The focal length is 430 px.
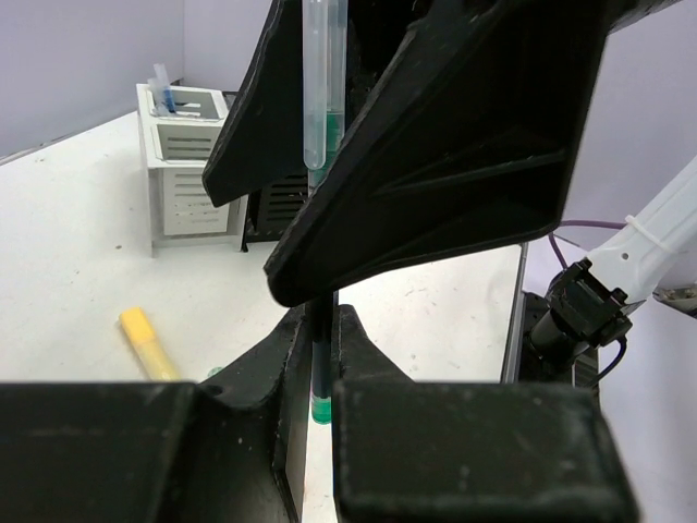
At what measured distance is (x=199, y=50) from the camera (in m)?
0.830

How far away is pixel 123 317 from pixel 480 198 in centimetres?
41.5

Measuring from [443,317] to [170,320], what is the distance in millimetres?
338

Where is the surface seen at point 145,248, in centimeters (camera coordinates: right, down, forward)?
(-23.9, -2.0, 52.2)

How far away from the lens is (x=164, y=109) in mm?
498

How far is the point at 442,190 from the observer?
10.7 centimetres

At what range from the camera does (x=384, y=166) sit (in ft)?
0.311

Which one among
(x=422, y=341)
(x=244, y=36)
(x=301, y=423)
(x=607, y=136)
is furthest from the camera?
(x=244, y=36)

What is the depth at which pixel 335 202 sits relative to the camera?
9.6 cm

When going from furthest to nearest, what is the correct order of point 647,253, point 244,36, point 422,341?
point 244,36
point 422,341
point 647,253

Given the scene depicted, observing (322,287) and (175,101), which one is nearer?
(322,287)

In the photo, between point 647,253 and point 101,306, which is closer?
point 647,253

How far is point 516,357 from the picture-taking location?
0.534 m

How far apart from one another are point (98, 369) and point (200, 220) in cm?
20.1

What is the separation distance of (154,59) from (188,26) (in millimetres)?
97

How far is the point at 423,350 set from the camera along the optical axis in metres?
0.519

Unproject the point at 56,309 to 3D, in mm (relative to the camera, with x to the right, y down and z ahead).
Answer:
(-293, 46, 436)

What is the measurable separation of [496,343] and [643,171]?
1.244 ft

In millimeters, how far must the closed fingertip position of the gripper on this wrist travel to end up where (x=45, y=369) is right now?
369

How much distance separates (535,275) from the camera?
0.678m

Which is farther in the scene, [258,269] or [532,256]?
[532,256]

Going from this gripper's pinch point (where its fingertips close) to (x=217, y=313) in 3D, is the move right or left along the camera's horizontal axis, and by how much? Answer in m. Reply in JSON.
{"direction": "left", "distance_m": 0.133}

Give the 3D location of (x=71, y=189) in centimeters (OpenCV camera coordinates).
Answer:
(-35.9, -10.2, 56.5)

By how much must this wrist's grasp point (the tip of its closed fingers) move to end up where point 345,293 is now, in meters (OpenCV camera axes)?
(0.012, 0.019, 0.405)

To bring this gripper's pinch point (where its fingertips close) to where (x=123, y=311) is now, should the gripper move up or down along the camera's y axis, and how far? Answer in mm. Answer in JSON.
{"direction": "down", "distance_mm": 32}

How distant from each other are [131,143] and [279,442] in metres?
0.718

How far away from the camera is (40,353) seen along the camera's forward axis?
1.311 feet
